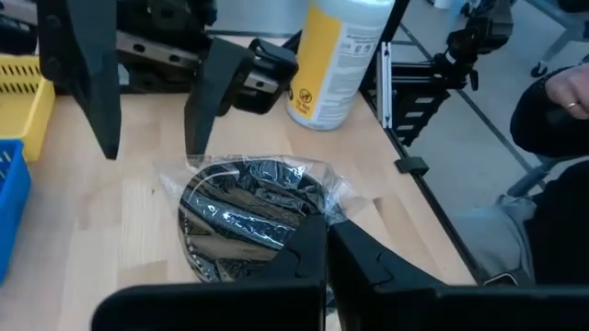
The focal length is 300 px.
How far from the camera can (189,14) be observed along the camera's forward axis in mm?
176

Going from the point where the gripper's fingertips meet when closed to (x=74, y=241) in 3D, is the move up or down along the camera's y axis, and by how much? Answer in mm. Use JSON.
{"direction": "down", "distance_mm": 59}

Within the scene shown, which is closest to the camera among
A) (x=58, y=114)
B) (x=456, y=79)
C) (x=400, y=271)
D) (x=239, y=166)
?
(x=400, y=271)

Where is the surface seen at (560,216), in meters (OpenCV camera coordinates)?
(0.566, 0.104, 0.634)

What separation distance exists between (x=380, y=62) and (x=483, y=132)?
191.6 cm

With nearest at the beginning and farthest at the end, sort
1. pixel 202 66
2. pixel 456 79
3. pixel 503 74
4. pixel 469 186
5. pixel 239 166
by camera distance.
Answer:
pixel 239 166 → pixel 202 66 → pixel 456 79 → pixel 469 186 → pixel 503 74

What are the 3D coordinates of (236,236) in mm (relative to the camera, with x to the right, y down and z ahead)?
(-25, 29, 125)

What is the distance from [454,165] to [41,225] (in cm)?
192.1

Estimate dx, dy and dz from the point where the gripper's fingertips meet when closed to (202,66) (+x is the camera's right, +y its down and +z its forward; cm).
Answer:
(-6.6, -7.9, 6.6)

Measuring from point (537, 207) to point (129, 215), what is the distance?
0.86 m

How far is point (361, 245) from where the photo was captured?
3.00 inches

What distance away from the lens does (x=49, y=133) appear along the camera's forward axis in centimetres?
39.1

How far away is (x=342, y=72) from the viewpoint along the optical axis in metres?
0.41

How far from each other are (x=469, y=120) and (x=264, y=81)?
7.552ft

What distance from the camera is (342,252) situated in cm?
8.0

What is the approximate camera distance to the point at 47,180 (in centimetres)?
35.2

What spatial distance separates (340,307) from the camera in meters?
0.09

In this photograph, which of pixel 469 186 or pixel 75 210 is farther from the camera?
pixel 469 186

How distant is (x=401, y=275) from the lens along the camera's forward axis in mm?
61

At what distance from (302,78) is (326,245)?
40.1cm

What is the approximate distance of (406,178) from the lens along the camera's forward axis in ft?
1.57

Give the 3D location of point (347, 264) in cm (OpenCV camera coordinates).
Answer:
(1.3, 2.4, 7.6)

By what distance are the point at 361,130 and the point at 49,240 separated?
18.04 inches

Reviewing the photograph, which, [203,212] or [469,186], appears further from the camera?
[469,186]

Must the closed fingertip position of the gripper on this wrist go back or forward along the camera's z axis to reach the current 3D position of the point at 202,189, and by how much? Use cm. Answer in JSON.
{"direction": "forward", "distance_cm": 2.1}

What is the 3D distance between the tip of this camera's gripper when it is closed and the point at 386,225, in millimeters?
330

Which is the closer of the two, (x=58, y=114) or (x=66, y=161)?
(x=66, y=161)
